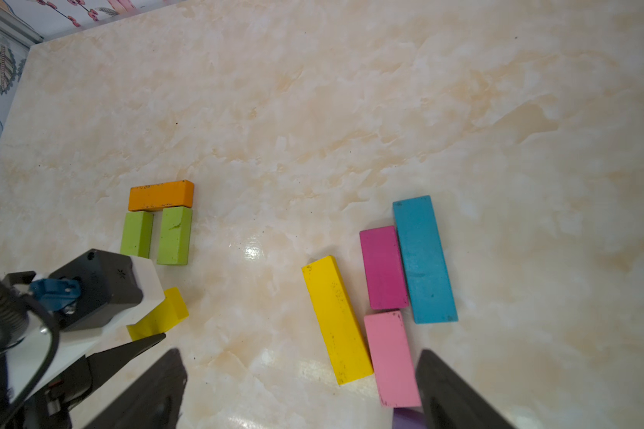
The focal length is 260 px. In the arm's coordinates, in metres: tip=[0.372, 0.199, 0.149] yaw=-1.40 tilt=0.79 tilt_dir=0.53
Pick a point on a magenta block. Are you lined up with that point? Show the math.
Magenta block: at (382, 268)
Where the gripper would land if lowered straight down: (356, 331)
Offset right in the picture ≈ 0.023 m
Offset up in the picture ≈ 0.046 m
Picture right, in the arm's axes = (cos(yaw), sin(yaw)) = (cos(-1.40), sin(-1.40)) = (0.170, -0.985)
Picture up, in the arm's axes = (-sin(yaw), cos(yaw)) = (0.985, 0.170)
Move = offset right × picture right + offset up × picture up = 0.023 × (0.170, -0.985) + 0.046 × (0.985, 0.170) = (0.049, -0.015) m
Target = tip + move = (0.372, 0.199) + (0.049, -0.015) = (0.421, 0.184) m
Length of the move = √(0.049² + (-0.015)²) = 0.051 m
Lined up (within 0.02 m)? 0.051 ≥ 0.02, so no
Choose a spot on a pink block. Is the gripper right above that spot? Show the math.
Pink block: at (392, 357)
Where the gripper would land if lowered straight down: (356, 331)
Offset right in the picture ≈ 0.027 m
Offset up in the picture ≈ -0.016 m
Picture right, in the arm's axes = (cos(yaw), sin(yaw)) = (cos(-1.40), sin(-1.40)) = (0.170, -0.985)
Picture up, in the arm's axes = (-sin(yaw), cos(yaw)) = (0.985, 0.170)
Move = offset right × picture right + offset up × picture up = 0.027 × (0.170, -0.985) + (-0.016) × (0.985, 0.170) = (-0.011, -0.029) m
Target = tip + move = (0.372, 0.199) + (-0.011, -0.029) = (0.361, 0.170) m
Length of the move = √((-0.011)² + (-0.029)²) = 0.031 m
Lined up (within 0.02 m)? 0.031 ≥ 0.02, so no
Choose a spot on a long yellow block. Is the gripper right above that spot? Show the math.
Long yellow block: at (336, 320)
Where the gripper would land if lowered straight down: (356, 331)
Offset right in the picture ≈ -0.016 m
Offset up in the picture ≈ 0.008 m
Picture right, in the arm's axes = (cos(yaw), sin(yaw)) = (cos(-1.40), sin(-1.40)) = (0.170, -0.985)
Picture up, in the arm's axes = (-sin(yaw), cos(yaw)) = (0.985, 0.170)
Move = offset right × picture right + offset up × picture up = -0.016 × (0.170, -0.985) + 0.008 × (0.985, 0.170) = (0.005, 0.017) m
Target = tip + move = (0.372, 0.199) + (0.005, 0.017) = (0.377, 0.216) m
Length of the move = √(0.005² + 0.017²) = 0.018 m
Lined up (within 0.02 m)? 0.018 < 0.02, so yes
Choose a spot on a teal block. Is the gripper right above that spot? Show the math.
Teal block: at (424, 259)
Where the gripper would land if lowered straight down: (356, 331)
Offset right in the picture ≈ 0.056 m
Offset up in the picture ≈ 0.052 m
Picture right, in the arm's axes = (cos(yaw), sin(yaw)) = (cos(-1.40), sin(-1.40)) = (0.170, -0.985)
Picture up, in the arm's axes = (-sin(yaw), cos(yaw)) = (0.985, 0.170)
Move = offset right × picture right + offset up × picture up = 0.056 × (0.170, -0.985) + 0.052 × (0.985, 0.170) = (0.061, -0.046) m
Target = tip + move = (0.372, 0.199) + (0.061, -0.046) = (0.433, 0.153) m
Length of the move = √(0.061² + (-0.046)²) = 0.076 m
Lined up (within 0.02 m)? 0.076 ≥ 0.02, so no
